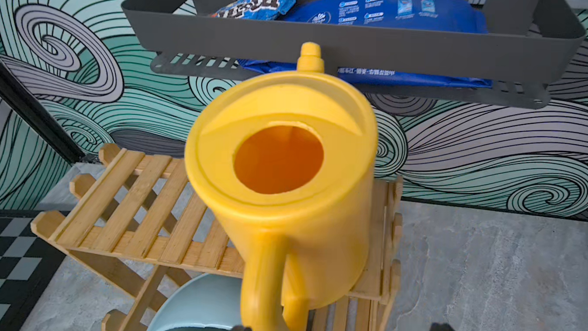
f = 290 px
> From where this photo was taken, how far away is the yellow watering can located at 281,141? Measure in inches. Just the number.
6.3
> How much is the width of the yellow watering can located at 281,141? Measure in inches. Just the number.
2.8
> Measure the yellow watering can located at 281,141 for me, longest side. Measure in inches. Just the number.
5.7
